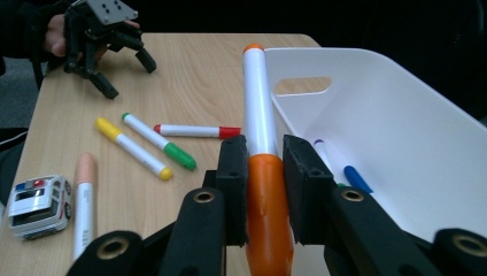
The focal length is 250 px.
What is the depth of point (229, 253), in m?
0.25
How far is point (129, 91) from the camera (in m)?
0.40
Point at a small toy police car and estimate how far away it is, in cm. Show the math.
Position in the image: (39, 201)
Edge pixels: (39, 177), (39, 236)
Span in pixels = 236 - 177 = 59 px
True span ≈ 5.4 cm
Depth = focal length · true span / span in pixels = 250 · 5.4 / 59 = 22.9 cm
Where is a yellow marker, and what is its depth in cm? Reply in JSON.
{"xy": [108, 129], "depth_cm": 32.0}
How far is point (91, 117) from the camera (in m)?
0.35
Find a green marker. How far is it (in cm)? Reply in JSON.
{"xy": [171, 150], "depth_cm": 31.4}
